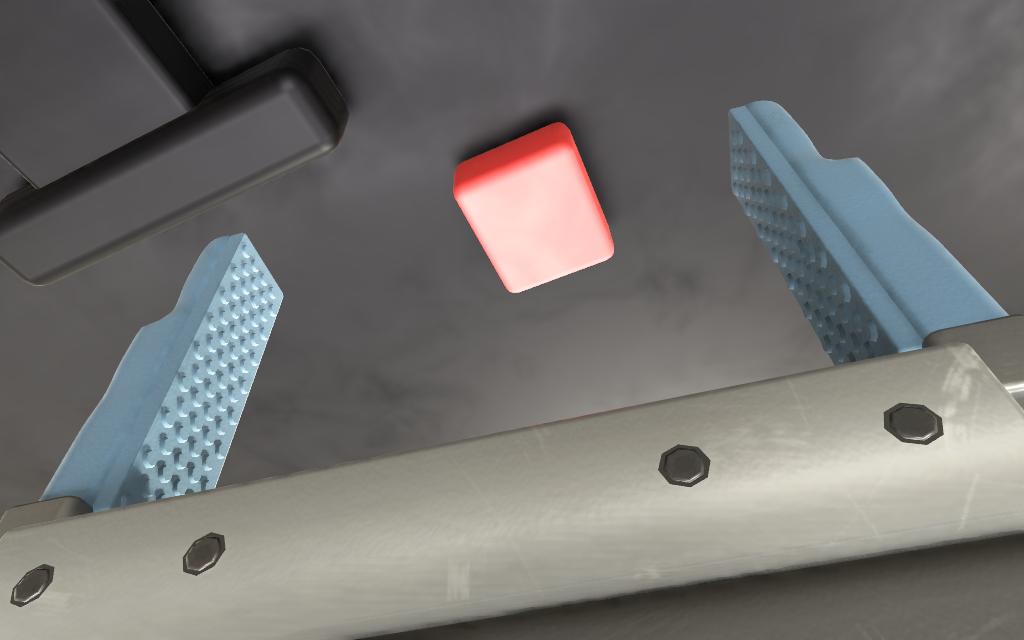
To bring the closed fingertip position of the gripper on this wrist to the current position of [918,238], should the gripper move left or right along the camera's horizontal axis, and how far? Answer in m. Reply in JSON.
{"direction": "right", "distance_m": 0.065}

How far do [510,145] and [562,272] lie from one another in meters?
0.068

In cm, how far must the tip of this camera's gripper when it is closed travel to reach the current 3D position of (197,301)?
6.5

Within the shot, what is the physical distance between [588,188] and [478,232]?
0.056 metres

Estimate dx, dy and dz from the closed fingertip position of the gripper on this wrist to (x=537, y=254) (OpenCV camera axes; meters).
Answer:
(0.019, -0.007, 0.173)

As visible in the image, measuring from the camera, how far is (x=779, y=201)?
0.376 ft

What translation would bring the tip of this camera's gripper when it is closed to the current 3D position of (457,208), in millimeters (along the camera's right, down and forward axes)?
(-22, -32, 189)

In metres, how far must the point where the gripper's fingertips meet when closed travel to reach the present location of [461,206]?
0.160

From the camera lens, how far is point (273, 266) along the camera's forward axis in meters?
0.360

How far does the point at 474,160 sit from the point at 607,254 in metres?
0.080

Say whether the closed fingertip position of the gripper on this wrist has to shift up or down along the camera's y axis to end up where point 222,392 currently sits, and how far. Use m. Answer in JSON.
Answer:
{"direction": "down", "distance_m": 0.040}

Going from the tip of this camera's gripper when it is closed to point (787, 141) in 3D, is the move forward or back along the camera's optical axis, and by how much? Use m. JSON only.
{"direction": "back", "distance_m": 0.030}

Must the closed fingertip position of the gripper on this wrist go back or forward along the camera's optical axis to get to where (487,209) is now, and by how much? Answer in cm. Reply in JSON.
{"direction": "forward", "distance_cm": 15.5}

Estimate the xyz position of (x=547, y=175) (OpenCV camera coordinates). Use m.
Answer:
(0.016, -0.065, 0.298)

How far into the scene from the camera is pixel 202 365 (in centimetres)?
12.6

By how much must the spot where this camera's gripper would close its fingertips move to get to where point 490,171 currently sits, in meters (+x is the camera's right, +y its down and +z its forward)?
(-0.004, -0.042, 0.148)

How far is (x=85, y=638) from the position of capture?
0.214ft

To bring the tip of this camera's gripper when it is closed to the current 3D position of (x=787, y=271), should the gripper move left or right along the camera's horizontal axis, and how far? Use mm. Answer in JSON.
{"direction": "right", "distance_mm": 57}

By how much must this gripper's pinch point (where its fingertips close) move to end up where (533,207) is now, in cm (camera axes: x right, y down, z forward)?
(1.6, -2.7, 15.6)

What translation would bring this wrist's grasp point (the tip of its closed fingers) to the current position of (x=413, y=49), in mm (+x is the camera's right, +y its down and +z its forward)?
(-37, -93, 136)
